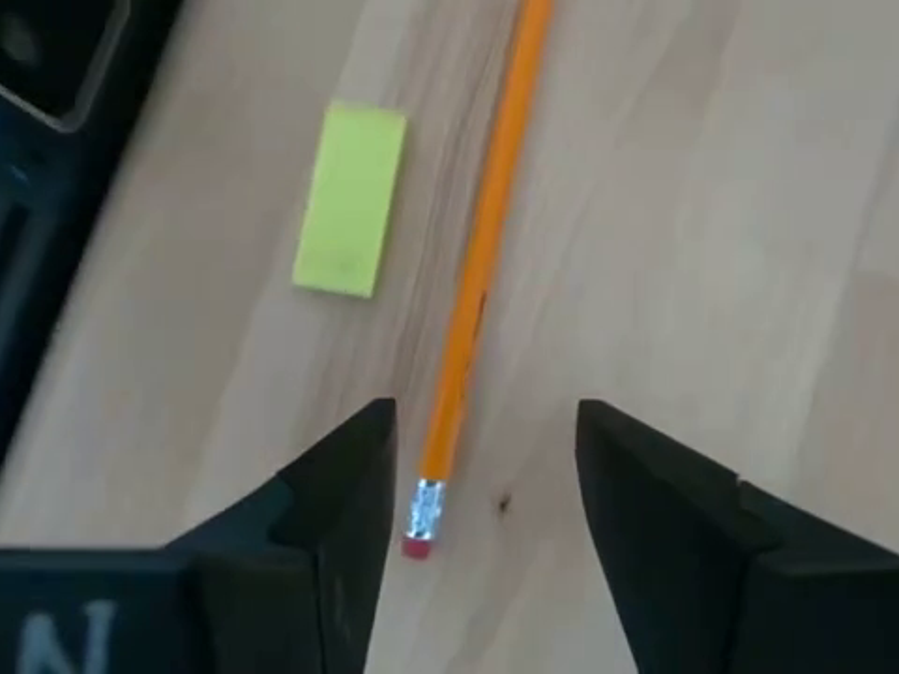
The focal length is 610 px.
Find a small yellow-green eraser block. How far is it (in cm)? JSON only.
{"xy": [356, 161], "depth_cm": 15.1}
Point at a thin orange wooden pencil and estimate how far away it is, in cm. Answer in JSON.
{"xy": [486, 218], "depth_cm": 15.2}
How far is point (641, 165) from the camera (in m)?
0.153
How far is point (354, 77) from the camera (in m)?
0.159
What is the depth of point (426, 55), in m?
0.158
